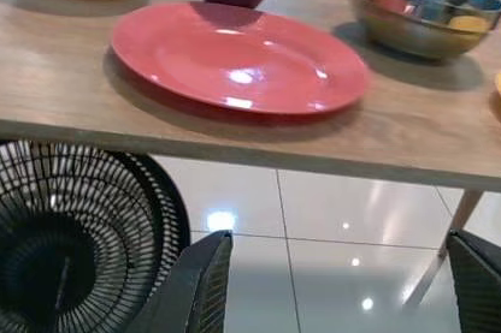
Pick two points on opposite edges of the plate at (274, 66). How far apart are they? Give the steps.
Real span ≈ 21.8 cm
Edges: (115, 32), (367, 86)
Apparent span = √((367 − 115)² + (86 − 32)²) = 258 px
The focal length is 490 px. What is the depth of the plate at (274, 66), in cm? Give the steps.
Depth = focal length × real span / apparent span = 490 × 21.8 / 258 = 41.4 cm
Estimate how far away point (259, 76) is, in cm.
42.9
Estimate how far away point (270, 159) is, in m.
0.356
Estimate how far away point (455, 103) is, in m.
0.486
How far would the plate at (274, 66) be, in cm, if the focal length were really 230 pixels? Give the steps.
Depth = focal length × real span / apparent span = 230 × 21.8 / 258 = 19.4 cm
